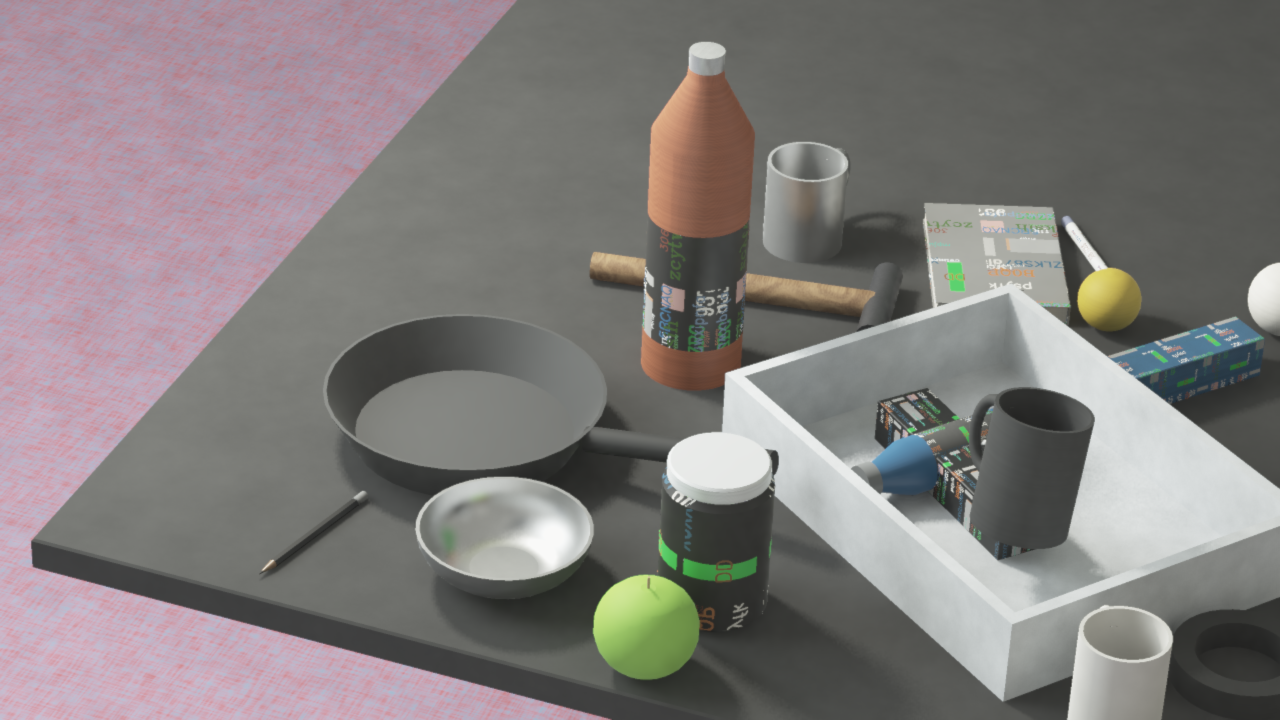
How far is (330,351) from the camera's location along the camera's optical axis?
10.544 feet

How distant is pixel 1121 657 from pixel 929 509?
0.300 m

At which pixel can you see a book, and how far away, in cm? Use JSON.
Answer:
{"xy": [995, 253], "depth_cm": 336.0}

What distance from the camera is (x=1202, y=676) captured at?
2.826 m

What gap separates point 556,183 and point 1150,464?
693 mm

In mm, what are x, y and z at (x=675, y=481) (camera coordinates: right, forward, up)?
(28, 2833, -94)

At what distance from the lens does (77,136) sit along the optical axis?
201.82 inches

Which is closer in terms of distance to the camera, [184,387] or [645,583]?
[645,583]

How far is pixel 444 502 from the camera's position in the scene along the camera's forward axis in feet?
9.732

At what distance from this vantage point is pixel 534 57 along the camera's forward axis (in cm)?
368.7

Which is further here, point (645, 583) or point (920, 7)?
point (920, 7)

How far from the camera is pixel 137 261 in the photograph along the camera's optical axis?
4851 millimetres

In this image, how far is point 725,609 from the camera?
2.873m

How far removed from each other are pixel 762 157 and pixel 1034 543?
740mm

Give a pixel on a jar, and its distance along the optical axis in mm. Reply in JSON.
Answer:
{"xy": [718, 527], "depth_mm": 2829}

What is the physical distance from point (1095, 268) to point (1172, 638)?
2.302 ft

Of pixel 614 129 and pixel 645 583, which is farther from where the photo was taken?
pixel 614 129

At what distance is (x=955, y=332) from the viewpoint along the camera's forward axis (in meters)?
3.183

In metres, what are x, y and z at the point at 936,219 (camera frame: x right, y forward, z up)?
(0.276, 3.408, 0.131)
